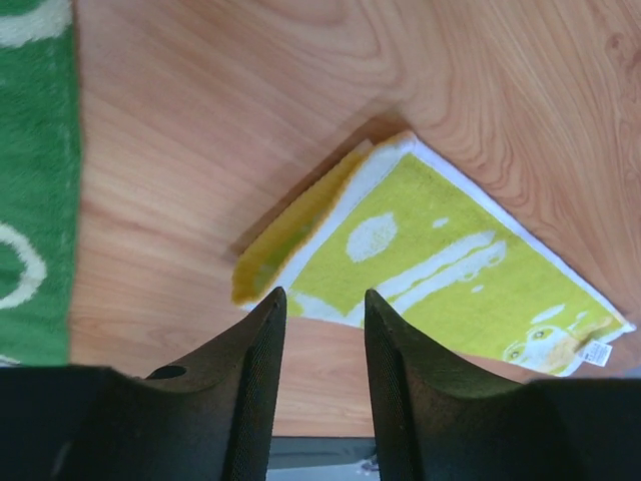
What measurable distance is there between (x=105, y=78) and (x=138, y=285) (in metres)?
0.115

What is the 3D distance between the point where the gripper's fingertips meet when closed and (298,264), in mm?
48

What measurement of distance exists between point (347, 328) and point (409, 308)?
0.170 feet

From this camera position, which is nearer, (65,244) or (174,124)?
(174,124)

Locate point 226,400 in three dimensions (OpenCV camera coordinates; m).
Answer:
(-0.016, 0.025, 0.061)

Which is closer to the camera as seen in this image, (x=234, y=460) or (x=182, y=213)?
(x=234, y=460)

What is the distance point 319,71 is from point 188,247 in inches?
4.21

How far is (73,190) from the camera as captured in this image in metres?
0.149

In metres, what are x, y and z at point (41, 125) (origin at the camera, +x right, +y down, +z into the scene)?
(-0.093, -0.038, 0.125)

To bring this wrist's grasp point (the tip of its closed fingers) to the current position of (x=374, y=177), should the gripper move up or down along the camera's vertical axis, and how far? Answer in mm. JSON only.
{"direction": "up", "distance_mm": 50}

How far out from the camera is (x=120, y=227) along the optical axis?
6.89 inches

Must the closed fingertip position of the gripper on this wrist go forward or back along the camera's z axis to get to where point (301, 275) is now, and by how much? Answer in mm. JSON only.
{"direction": "forward", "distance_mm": 56}

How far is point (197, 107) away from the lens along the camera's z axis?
142mm

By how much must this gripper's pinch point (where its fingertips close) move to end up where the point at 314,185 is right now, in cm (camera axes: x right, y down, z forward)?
(-0.5, -4.7, 3.2)

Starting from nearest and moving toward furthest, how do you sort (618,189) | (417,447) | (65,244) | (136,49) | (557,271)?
(417,447), (136,49), (65,244), (618,189), (557,271)

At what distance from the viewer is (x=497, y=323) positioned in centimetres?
36.5

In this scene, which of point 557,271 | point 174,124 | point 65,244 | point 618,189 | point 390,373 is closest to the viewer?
point 390,373

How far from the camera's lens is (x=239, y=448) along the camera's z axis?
0.071 meters

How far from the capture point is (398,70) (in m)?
0.151

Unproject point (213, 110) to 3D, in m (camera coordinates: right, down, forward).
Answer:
(-0.042, -0.049, 0.144)

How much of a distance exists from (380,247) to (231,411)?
172 millimetres

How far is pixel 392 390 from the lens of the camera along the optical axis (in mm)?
83

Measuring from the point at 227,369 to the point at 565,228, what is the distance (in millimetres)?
281

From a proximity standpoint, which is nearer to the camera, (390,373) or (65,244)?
(390,373)

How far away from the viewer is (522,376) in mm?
562

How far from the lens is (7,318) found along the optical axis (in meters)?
0.188

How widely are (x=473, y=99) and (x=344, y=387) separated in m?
0.328
